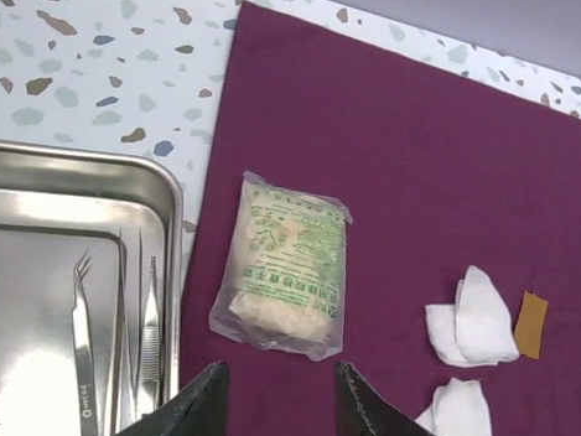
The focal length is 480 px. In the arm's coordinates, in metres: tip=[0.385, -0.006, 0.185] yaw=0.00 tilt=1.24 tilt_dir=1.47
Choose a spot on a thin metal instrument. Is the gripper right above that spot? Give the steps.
Thin metal instrument: pixel (82, 340)
Going straight down, the gripper lands at: (211, 425)
Error right in the image ≈ -0.081 m
Error up in the image ≈ 0.047 m
Image right, in the arm's axes = (cos(yaw), sin(yaw)) = (cos(0.00), sin(0.00)) = (1.000, 0.000)
Image up, in the arm's axes = (-sin(yaw), cos(yaw)) = (0.000, 1.000)
Move = error right · image right + error up · image up = -0.081 · (1.000, 0.000) + 0.047 · (0.000, 1.000) = (-0.081, 0.047) m
Target = tip + move = (0.385, -0.006) + (-0.081, 0.047) = (0.304, 0.041) m
Length of the move = √((-0.081)² + 0.047²) = 0.094 m
Lined up (within 0.02 m)? 0.094 ≥ 0.02, so no
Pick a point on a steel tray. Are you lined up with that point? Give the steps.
Steel tray: pixel (1, 216)
Going straight down, the gripper lands at: (211, 425)
Error right in the image ≈ -0.141 m
Error up in the image ≈ 0.121 m
Image right, in the arm's axes = (cos(yaw), sin(yaw)) = (cos(0.00), sin(0.00)) = (1.000, 0.000)
Image up, in the arm's axes = (-sin(yaw), cos(yaw)) = (0.000, 1.000)
Move = error right · image right + error up · image up = -0.141 · (1.000, 0.000) + 0.121 · (0.000, 1.000) = (-0.141, 0.121) m
Target = tip + move = (0.385, -0.006) + (-0.141, 0.121) = (0.244, 0.115) m
Length of the move = √((-0.141)² + 0.121²) = 0.186 m
Lined up (within 0.02 m)? 0.186 ≥ 0.02, so no
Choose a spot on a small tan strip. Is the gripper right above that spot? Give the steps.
Small tan strip: pixel (528, 333)
Going straight down, the gripper lands at: (211, 425)
Error right in the image ≈ 0.253 m
Error up in the image ≈ 0.081 m
Image right, in the arm's axes = (cos(yaw), sin(yaw)) = (cos(0.00), sin(0.00)) = (1.000, 0.000)
Image up, in the arm's axes = (-sin(yaw), cos(yaw)) = (0.000, 1.000)
Move = error right · image right + error up · image up = 0.253 · (1.000, 0.000) + 0.081 · (0.000, 1.000) = (0.253, 0.081) m
Target = tip + move = (0.385, -0.006) + (0.253, 0.081) = (0.638, 0.075) m
Length of the move = √(0.253² + 0.081²) = 0.266 m
Lined up (within 0.02 m)? 0.266 ≥ 0.02, so no
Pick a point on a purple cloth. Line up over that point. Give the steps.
Purple cloth: pixel (456, 174)
Going straight down, the gripper lands at: (211, 425)
Error right in the image ≈ 0.202 m
Error up in the image ≈ 0.226 m
Image right, in the arm's axes = (cos(yaw), sin(yaw)) = (cos(0.00), sin(0.00)) = (1.000, 0.000)
Image up, in the arm's axes = (-sin(yaw), cos(yaw)) = (0.000, 1.000)
Move = error right · image right + error up · image up = 0.202 · (1.000, 0.000) + 0.226 · (0.000, 1.000) = (0.202, 0.226) m
Target = tip + move = (0.385, -0.006) + (0.202, 0.226) = (0.587, 0.220) m
Length of the move = √(0.202² + 0.226²) = 0.303 m
Lined up already (within 0.02 m)? 0.303 ≥ 0.02, so no
